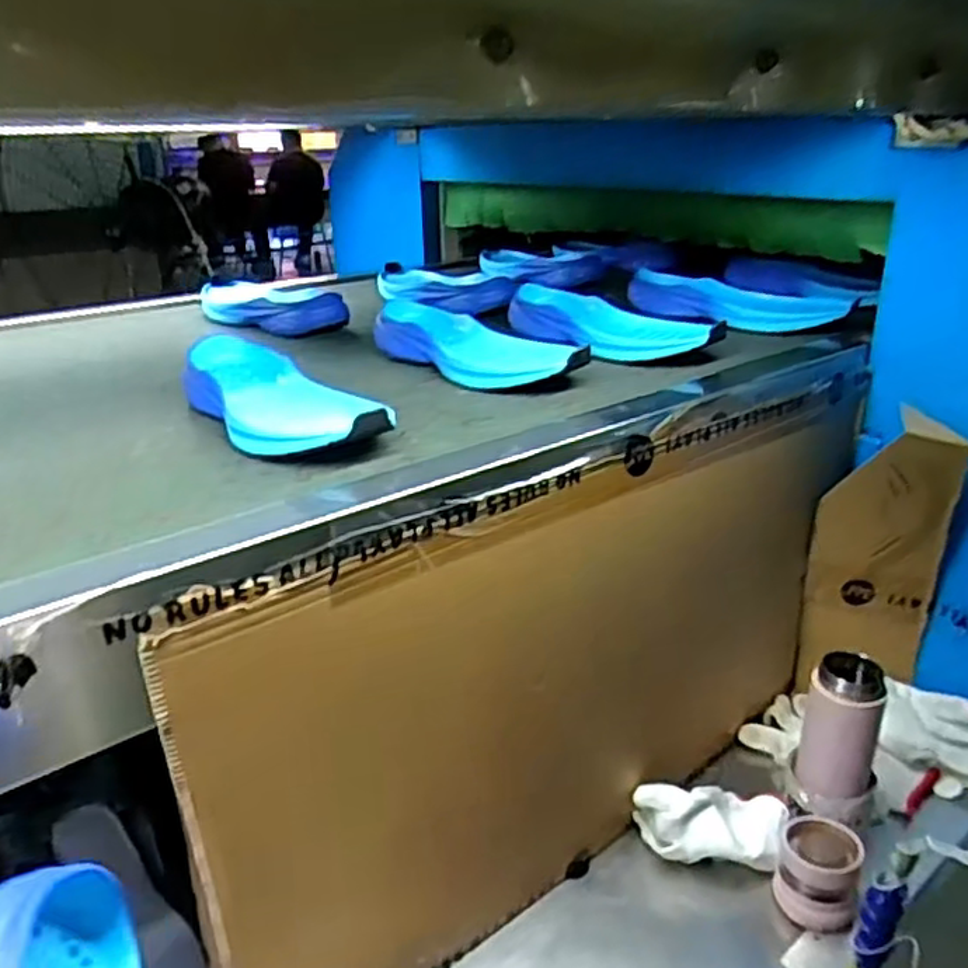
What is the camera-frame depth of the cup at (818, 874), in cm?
72.4
